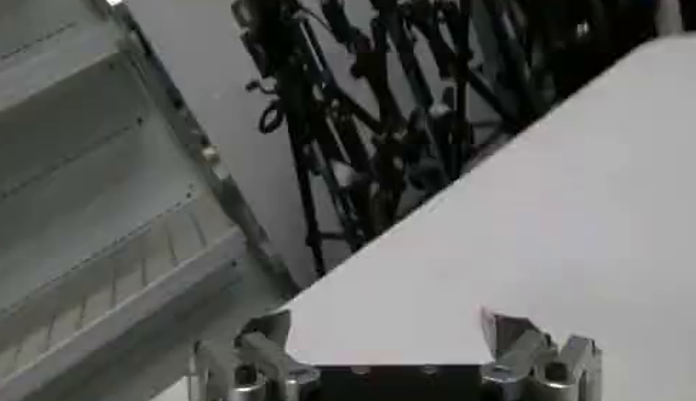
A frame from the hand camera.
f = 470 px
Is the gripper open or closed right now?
The gripper is open.
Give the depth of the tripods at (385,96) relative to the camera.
99.6 centimeters
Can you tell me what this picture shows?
A two-fingered metal gripper is held over a plain white surface, with a cluster of black tripod-like stands and grey metal shelving in the background.
